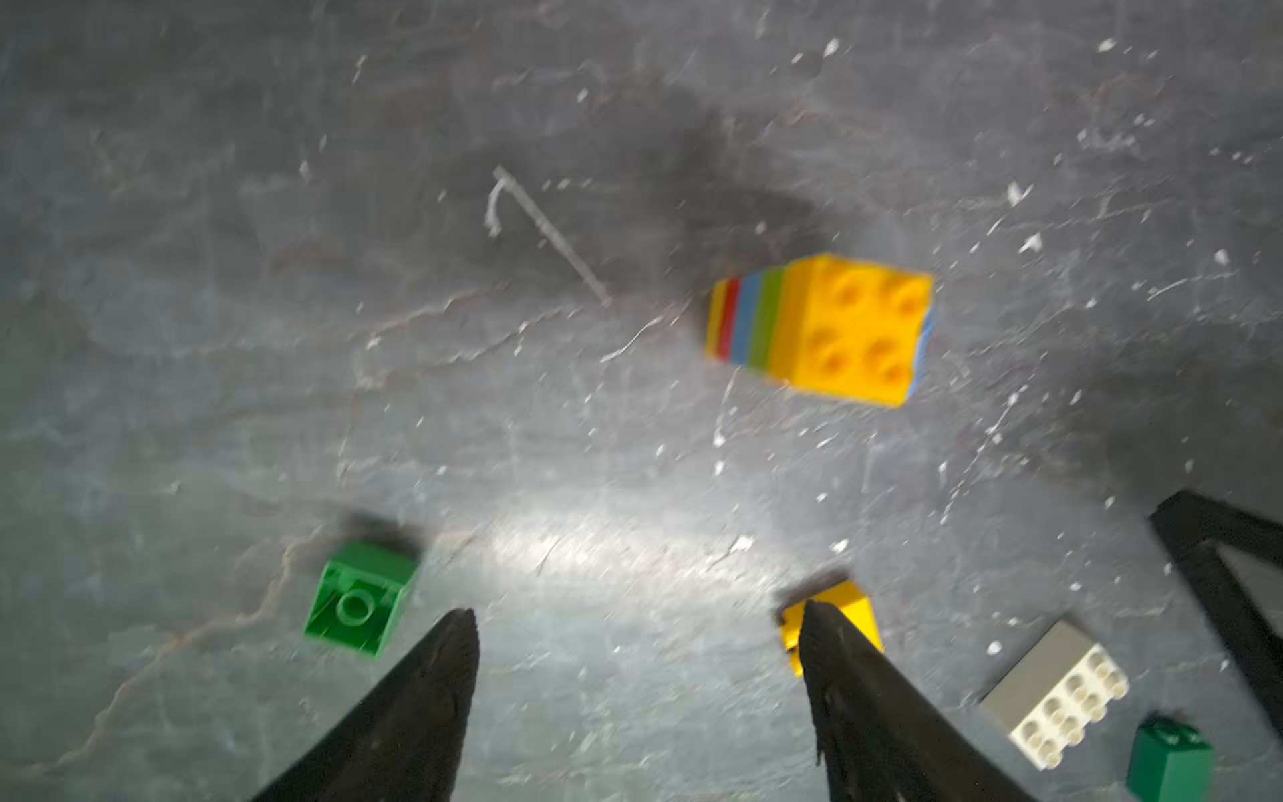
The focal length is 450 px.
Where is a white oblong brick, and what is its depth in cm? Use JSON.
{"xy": [1054, 694], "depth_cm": 23.1}
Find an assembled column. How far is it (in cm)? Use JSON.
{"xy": [818, 326], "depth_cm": 11.2}
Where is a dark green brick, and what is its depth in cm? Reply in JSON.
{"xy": [1169, 760], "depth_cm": 25.1}
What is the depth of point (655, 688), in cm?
22.6
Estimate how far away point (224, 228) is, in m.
0.180
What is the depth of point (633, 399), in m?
0.206
